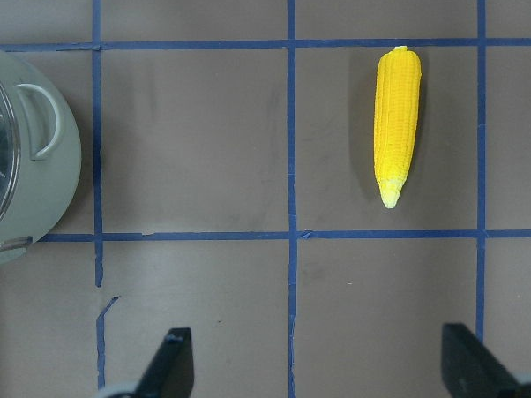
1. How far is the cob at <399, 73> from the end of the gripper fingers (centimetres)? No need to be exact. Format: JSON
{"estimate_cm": 37}
